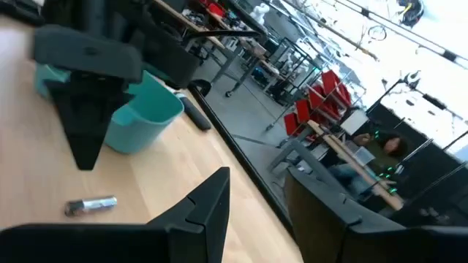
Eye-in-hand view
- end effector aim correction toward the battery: 17.6 centimeters to the left, then 10.4 centimeters down.
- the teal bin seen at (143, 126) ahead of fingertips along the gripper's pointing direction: 21.3 centimeters.
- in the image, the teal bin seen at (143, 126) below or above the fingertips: Above.
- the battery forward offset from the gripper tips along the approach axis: 10.6 centimeters.
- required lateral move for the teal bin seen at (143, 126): Left.
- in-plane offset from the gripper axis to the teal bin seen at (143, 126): 13.9 centimeters to the left, then 5.1 centimeters down.
